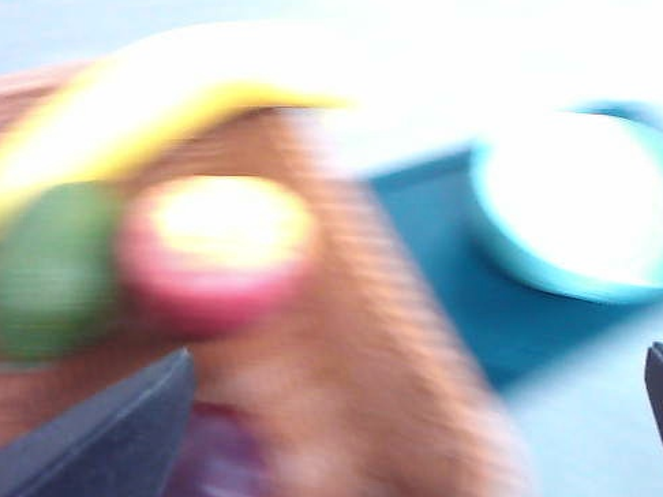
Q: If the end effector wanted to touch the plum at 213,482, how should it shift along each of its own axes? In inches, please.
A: In the end effector's own frame, reaching the plum at 213,482 takes a move of 2.8 inches to the left, 3.5 inches down and 2.4 inches forward.
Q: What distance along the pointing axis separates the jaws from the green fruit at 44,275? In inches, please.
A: The gripper's remaining advance to be level with the green fruit at 44,275 is 4.7 inches.
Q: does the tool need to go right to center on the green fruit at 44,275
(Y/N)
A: N
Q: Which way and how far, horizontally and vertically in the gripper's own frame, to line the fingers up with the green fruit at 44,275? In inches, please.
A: In the gripper's own frame, pointing the fingers straight at the green fruit at 44,275 calls for a shift of 6.0 inches to the left and 1.5 inches down.
